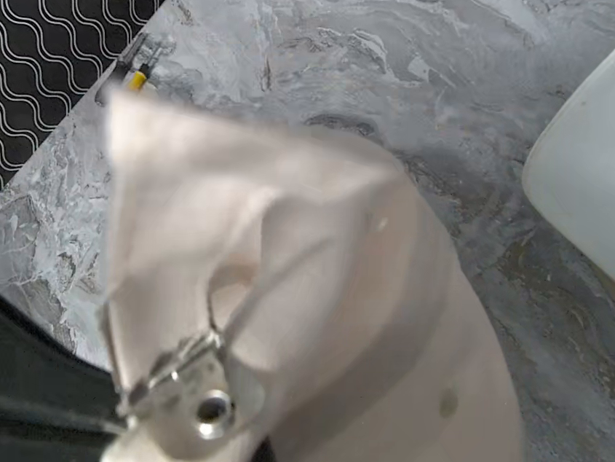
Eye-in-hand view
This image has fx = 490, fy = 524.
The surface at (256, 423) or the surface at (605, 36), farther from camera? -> The surface at (605, 36) is the farther one.
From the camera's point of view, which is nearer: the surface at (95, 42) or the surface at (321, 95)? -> I'd say the surface at (321, 95).
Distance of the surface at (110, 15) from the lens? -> Roughly 0.759 meters from the viewpoint.
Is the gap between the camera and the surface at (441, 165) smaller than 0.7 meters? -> yes
